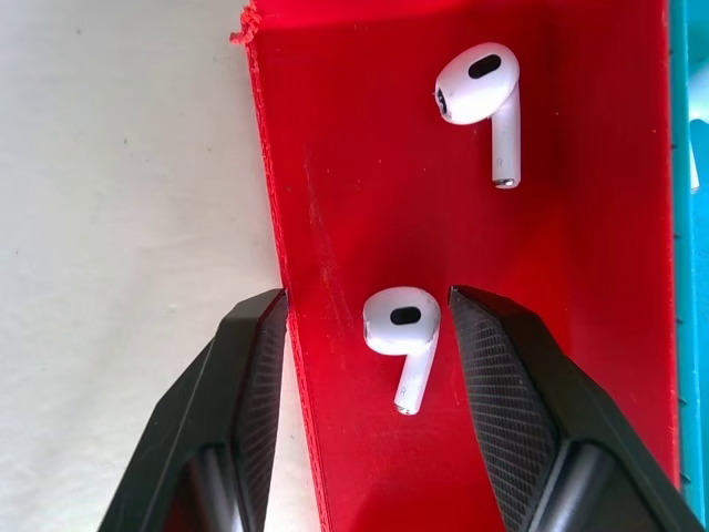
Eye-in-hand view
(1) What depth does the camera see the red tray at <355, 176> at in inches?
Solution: 4.4
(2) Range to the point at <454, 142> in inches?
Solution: 4.5
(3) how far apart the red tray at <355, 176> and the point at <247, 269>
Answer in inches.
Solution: 1.4
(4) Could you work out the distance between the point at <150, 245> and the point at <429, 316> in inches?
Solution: 2.9
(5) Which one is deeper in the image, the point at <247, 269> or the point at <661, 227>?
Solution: point at <247, 269>
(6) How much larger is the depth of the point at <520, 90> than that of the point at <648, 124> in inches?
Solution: 1.0
